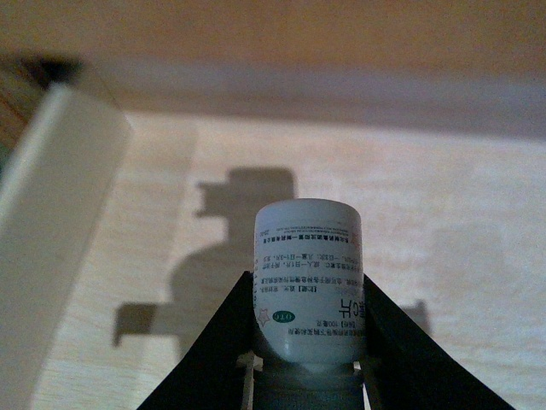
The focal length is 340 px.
Question: Point to the medicine bottle. Not visible? Then just say "missing".
Answer: (309, 255)

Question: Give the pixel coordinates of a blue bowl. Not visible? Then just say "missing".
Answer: missing

